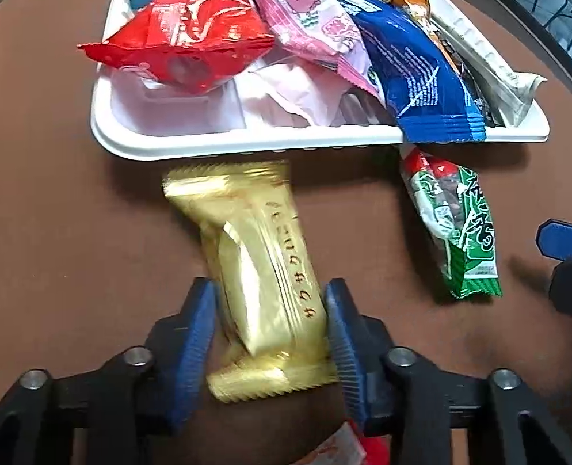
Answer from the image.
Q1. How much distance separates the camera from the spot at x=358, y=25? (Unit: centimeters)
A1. 19.2 cm

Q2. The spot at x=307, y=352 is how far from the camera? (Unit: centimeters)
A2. 12.5 cm

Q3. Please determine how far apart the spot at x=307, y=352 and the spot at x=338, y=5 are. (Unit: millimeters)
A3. 192 mm

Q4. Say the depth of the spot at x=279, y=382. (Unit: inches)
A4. 4.8 in

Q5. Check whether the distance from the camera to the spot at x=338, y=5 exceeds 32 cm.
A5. nope

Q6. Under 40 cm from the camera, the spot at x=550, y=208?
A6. yep

